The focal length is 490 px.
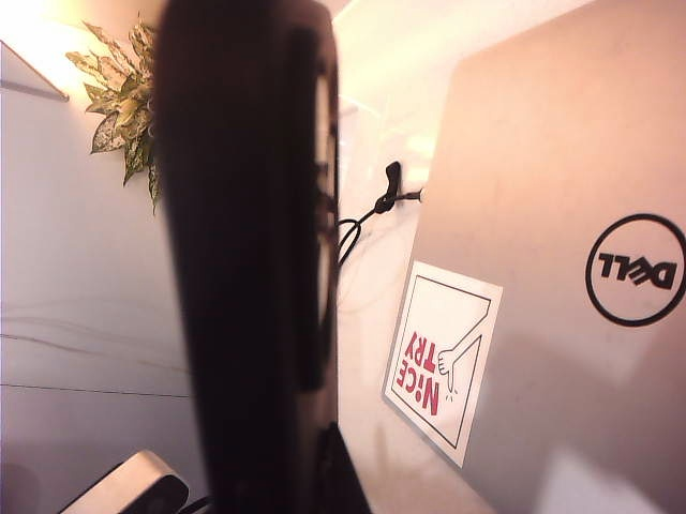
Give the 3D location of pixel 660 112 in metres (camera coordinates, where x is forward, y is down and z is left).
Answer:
(0.170, -0.050, -0.108)

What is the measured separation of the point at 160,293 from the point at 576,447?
979 millimetres

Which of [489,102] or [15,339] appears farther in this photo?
[15,339]

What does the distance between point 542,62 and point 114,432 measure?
2.968 ft

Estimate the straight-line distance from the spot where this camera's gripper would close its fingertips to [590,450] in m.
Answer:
0.13

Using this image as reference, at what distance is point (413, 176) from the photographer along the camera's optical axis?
383mm

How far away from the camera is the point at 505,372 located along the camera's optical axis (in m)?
0.22

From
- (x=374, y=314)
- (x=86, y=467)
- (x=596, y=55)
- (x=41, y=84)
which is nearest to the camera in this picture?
(x=596, y=55)

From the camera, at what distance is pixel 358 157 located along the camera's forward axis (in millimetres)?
505

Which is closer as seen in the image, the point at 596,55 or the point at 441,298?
the point at 596,55

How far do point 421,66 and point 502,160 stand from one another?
0.619ft

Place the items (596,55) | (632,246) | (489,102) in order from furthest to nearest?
(489,102), (596,55), (632,246)

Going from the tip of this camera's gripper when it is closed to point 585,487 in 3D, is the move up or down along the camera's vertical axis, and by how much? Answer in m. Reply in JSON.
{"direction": "down", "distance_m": 0.045}

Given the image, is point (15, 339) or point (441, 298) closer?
point (441, 298)

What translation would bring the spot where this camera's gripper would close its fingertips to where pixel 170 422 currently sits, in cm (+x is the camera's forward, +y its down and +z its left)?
(82.4, 27.7, 32.6)

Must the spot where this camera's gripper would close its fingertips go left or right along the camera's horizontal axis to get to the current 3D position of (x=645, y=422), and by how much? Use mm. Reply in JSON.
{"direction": "right", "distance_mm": 104}

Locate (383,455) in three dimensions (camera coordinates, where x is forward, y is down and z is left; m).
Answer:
(0.346, 0.142, -0.024)

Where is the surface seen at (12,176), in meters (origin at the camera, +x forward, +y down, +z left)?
(0.910, -0.148, 0.627)

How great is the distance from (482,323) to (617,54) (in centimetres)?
12.9

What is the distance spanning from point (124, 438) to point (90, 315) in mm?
239

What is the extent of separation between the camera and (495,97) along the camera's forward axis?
263 mm

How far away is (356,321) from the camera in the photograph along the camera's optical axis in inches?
17.14

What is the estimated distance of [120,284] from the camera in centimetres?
98.4

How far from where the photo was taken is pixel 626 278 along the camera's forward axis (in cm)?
17.2

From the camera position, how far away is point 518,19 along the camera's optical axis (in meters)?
0.29

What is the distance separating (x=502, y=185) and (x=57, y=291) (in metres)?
0.92

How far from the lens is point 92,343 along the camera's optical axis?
0.91m
